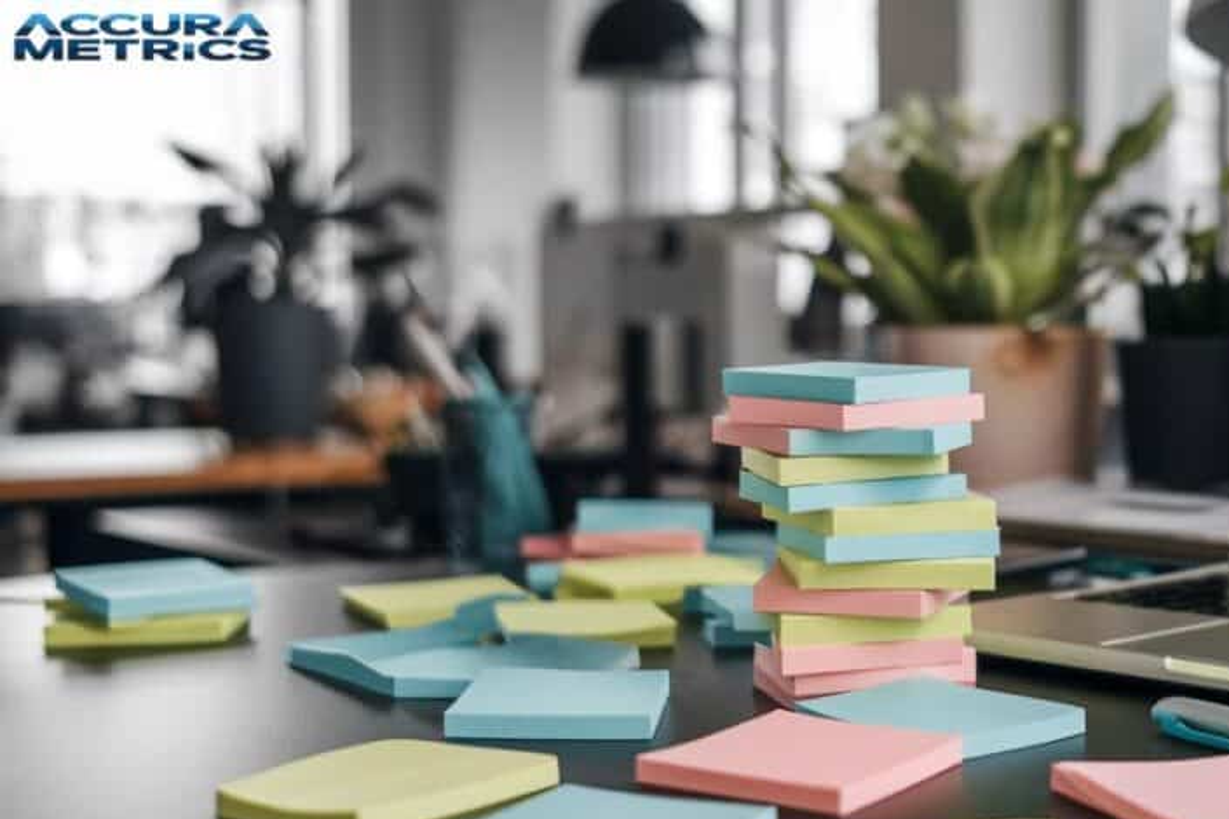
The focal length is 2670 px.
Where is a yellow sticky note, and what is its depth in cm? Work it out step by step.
Location: (380, 786)
Endpoints: (220, 804), (555, 769)
Apparent size = sqrt((555 - 220)**2 + (804 - 769)**2) = 337 px
Physical size ~ 9.4 cm
Distance = focal length * physical size / apparent size = 2670 * 9.4 / 337 = 74.5 cm
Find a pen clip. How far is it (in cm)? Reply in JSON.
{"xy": [1207, 734], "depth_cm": 82.4}
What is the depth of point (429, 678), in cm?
91.0
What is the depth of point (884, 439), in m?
0.88
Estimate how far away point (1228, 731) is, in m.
0.81
